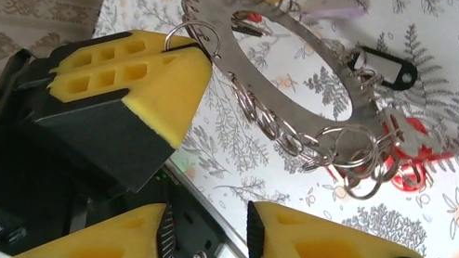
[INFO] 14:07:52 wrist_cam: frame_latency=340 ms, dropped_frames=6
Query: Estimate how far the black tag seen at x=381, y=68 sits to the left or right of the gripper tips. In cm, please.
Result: right by 12.5
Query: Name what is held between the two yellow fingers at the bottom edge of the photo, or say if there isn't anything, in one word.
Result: Nothing
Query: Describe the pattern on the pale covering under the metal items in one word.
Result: Floral
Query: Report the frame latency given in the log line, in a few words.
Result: 340 ms
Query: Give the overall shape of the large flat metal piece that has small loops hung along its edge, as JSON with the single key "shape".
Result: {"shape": "ring"}
